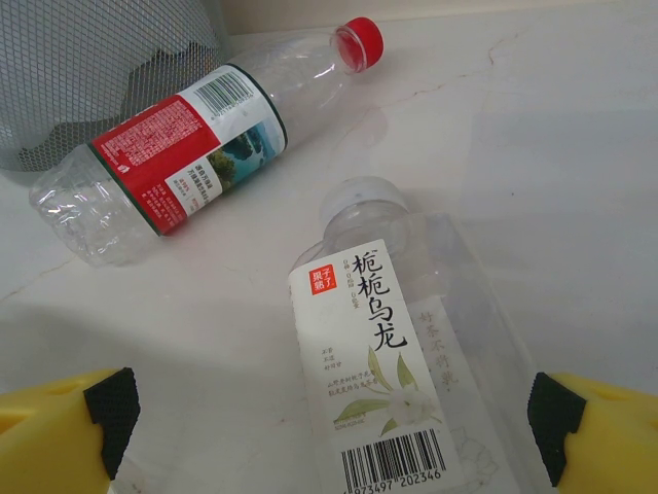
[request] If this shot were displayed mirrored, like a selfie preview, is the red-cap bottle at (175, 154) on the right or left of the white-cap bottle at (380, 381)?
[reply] right
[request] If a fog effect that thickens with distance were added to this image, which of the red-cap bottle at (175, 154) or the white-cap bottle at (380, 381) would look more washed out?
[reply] the red-cap bottle
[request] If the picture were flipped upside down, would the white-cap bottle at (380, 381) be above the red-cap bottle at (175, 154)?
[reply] yes
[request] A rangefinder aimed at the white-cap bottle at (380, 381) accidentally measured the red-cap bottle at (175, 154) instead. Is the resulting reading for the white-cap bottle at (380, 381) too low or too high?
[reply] too high
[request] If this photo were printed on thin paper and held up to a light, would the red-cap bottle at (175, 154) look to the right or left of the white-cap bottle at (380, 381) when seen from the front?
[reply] left
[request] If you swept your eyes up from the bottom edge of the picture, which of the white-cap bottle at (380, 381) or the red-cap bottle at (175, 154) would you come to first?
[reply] the white-cap bottle
